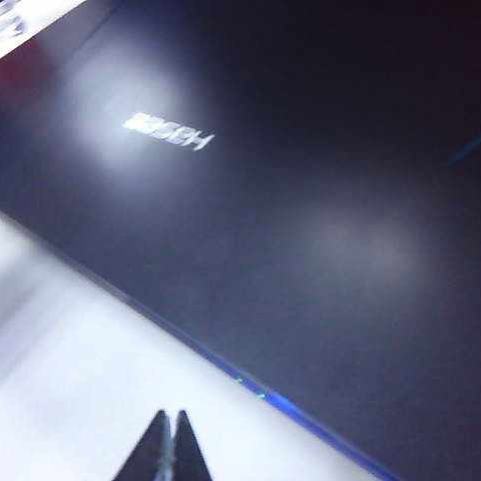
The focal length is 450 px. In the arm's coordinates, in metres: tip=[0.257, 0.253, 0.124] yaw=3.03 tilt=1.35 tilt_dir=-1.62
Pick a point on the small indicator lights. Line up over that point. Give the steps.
Small indicator lights: pixel (239, 380)
Going straight down, the gripper lands at: (210, 471)
Offset right in the image ≈ 0.007 m
Offset up in the image ≈ 0.027 m
Image right, in the arm's axes = (cos(yaw), sin(yaw)) = (cos(3.03), sin(3.03)) = (-0.994, 0.111)
Image up, in the arm's axes = (-sin(yaw), cos(yaw)) = (-0.111, -0.994)
Move = offset right · image right + offset up · image up = 0.007 · (-0.994, 0.111) + 0.027 · (-0.111, -0.994) = (-0.010, -0.026) m
Target = tip + move = (0.257, 0.253) + (-0.010, -0.026) = (0.247, 0.227) m
Length of the move = √((-0.010)² + (-0.026)²) = 0.028 m
Lined up before the move (within 0.02 m)? 0.028 ≥ 0.02, so no
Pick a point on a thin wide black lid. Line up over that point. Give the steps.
Thin wide black lid: pixel (289, 180)
Going straight down, the gripper lands at: (210, 471)
Offset right in the image ≈ 0.032 m
Offset up in the image ≈ 0.103 m
Image right, in the arm's axes = (cos(yaw), sin(yaw)) = (cos(3.03), sin(3.03)) = (-0.994, 0.111)
Image up, in the arm's axes = (-sin(yaw), cos(yaw)) = (-0.111, -0.994)
Move = offset right · image right + offset up · image up = 0.032 · (-0.994, 0.111) + 0.103 · (-0.111, -0.994) = (-0.043, -0.099) m
Target = tip + move = (0.257, 0.253) + (-0.043, -0.099) = (0.214, 0.154) m
Length of the move = √((-0.043)² + (-0.099)²) = 0.108 m
Lined up before the move (within 0.02 m)? 0.108 ≥ 0.02, so no
